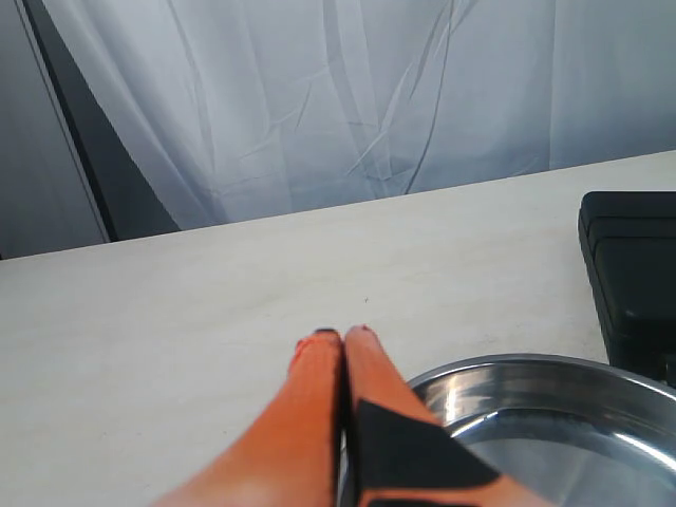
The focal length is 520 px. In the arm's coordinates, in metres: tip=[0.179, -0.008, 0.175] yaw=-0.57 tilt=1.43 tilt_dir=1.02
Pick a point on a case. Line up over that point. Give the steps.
Case: at (632, 276)
Spot straight below the gripper: below the image
Offset right in the image ≈ 0.206 m
Offset up in the image ≈ 0.237 m
Image right, in the arm's axes = (cos(yaw), sin(yaw)) = (cos(-0.57), sin(-0.57)) = (0.842, -0.540)
Image up, in the arm's axes = (-sin(yaw), cos(yaw)) = (0.540, 0.842)
Move = offset right × image right + offset up × image up = 0.206 × (0.842, -0.540) + 0.237 × (0.540, 0.842) = (0.301, 0.088) m
New position = tip + move = (0.179, -0.008) + (0.301, 0.088) = (0.480, 0.080) m
Length of the move = √(0.301² + 0.088²) = 0.314 m
Already lined up (within 0.02 m)? 0.314 ≥ 0.02, so no
